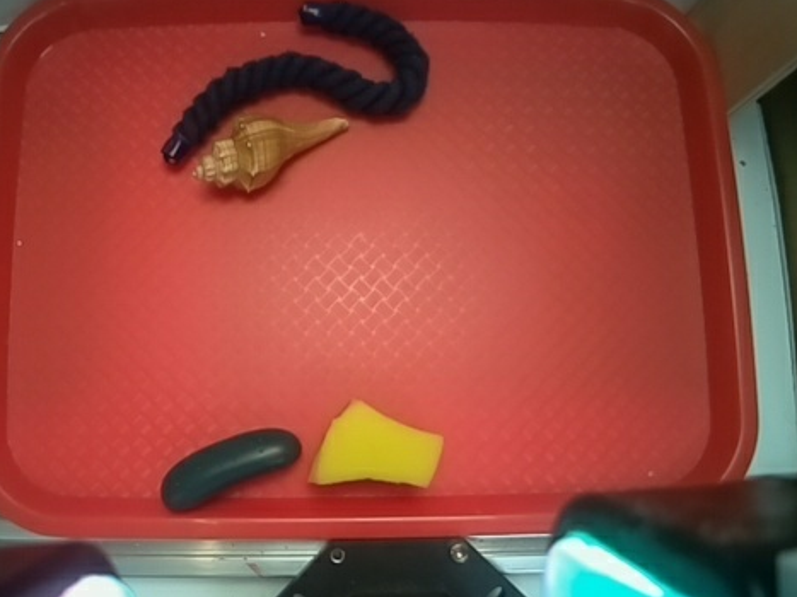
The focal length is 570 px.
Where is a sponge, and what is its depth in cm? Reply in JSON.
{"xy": [366, 444], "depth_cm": 30.1}
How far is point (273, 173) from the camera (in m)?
0.323
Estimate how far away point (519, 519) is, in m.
0.298
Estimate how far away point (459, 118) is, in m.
0.334
